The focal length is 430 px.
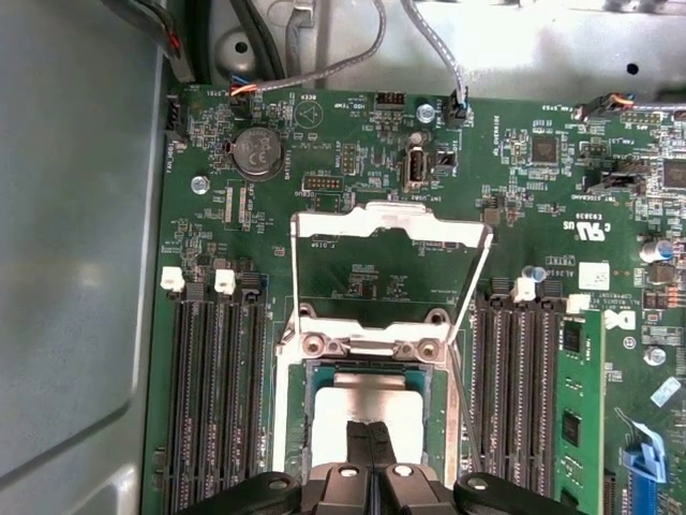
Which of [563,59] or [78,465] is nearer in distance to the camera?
[78,465]

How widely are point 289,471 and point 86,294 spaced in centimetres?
10.4

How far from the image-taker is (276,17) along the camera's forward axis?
20.2 centimetres

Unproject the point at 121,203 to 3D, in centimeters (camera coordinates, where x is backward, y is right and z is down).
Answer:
(-15.4, -8.1, -2.2)

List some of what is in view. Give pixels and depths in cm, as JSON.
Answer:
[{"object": "cpu cover", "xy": [386, 221], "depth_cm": 12.5}, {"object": "grey case wall", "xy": [75, 269], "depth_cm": 12.8}, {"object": "green module", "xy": [579, 408], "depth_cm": 15.5}]

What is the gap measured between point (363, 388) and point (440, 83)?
143 mm

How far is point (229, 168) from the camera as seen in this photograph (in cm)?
18.0

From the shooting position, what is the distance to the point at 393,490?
0.324ft

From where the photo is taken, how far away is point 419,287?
17.8 centimetres

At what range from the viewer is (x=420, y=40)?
199 millimetres

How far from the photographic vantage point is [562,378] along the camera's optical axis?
0.168 metres

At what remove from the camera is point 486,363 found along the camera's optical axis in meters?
0.174

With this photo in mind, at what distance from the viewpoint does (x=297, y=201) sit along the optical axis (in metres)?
0.180

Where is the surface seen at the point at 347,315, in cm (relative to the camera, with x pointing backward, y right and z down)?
(-17.7, 0.2, 2.2)

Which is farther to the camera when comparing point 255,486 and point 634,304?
point 634,304

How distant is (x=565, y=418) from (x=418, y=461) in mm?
59
